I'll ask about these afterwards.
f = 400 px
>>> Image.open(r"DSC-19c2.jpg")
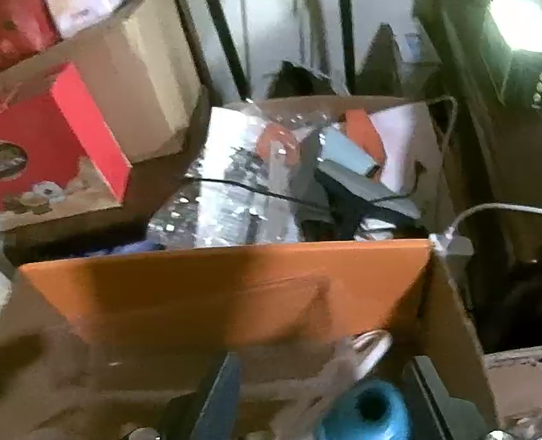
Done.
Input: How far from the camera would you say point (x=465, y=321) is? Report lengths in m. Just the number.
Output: 0.142
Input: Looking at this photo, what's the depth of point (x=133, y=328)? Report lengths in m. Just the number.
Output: 0.236
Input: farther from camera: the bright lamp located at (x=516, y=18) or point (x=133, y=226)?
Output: point (x=133, y=226)
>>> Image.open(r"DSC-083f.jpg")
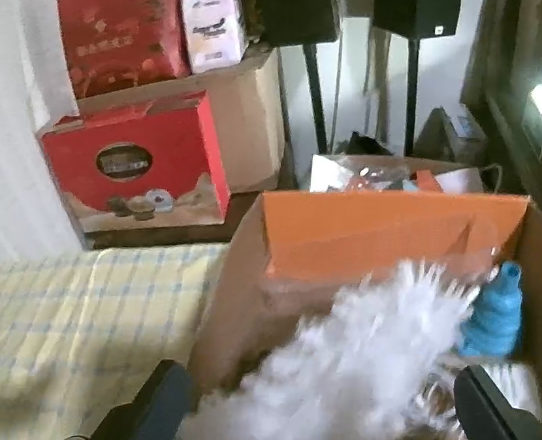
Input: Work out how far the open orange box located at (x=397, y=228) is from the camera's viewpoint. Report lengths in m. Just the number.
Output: 0.328
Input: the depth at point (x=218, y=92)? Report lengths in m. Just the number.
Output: 0.696
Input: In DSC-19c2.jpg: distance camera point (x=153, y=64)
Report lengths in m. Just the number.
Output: 0.577
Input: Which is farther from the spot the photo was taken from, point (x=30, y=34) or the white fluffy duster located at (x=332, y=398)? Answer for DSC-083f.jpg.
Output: point (x=30, y=34)
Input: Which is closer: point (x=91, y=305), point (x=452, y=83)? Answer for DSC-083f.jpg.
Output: point (x=91, y=305)
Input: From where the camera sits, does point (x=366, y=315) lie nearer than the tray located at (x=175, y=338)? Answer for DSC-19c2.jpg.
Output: Yes.
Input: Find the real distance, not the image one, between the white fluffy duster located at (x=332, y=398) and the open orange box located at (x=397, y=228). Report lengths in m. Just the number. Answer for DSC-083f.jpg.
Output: 0.199
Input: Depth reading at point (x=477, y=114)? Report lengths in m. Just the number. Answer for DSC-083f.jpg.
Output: 0.894
